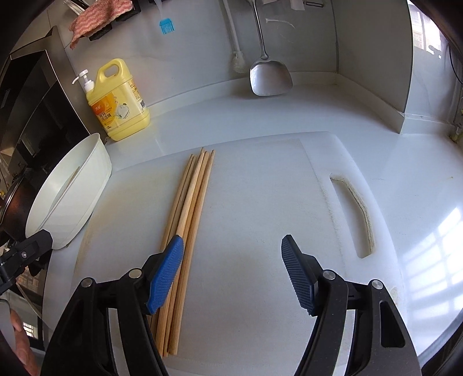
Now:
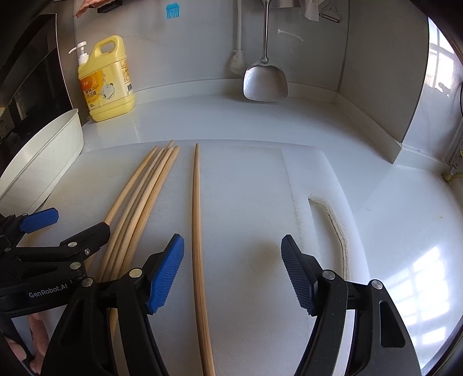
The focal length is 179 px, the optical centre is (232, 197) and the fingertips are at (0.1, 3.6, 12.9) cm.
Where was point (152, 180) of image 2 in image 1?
[194, 185]
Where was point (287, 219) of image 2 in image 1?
[315, 197]
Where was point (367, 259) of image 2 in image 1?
[390, 228]
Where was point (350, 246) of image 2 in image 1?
[372, 216]
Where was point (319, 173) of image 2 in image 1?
[335, 155]
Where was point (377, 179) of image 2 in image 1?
[388, 150]
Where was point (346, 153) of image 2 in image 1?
[355, 131]
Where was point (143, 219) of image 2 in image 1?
[195, 223]
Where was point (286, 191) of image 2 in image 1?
[310, 174]
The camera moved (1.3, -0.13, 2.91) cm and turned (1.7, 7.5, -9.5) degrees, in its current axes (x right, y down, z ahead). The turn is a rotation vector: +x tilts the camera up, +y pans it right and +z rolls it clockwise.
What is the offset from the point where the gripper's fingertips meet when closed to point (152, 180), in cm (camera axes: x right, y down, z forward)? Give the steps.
Match in image 1: (194, 185)
Lens distortion: too large to triangulate
Depth by eye ~ 16.1 cm
Right of the camera ~ -7.8 cm
Down from the camera ~ -1.7 cm
From the fingertips = (right, down, depth) - fingertips = (-7.8, -1.7, 16.1) - (0.1, 3.6, 12.9) = (-7.9, -5.3, 3.2) cm
Between the fingers? no
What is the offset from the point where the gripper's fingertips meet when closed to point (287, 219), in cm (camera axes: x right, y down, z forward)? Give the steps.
Match in image 1: (315, 197)
Lens distortion: small
With the camera's turn undone = (315, 197) rotated by (-1.7, -7.5, 9.5) degrees = (287, 213)
Shift in y = 213 - 219 = -6 px, too small to triangulate
Depth by eye ~ 13.9 cm
Right of the camera ~ 4.5 cm
Down from the camera ~ 1.8 cm
From the fingertips = (right, down, depth) - fingertips = (4.5, 1.8, 13.9) - (0.1, 3.6, 12.9) = (4.4, -1.8, 1.0) cm
Between the fingers? maybe
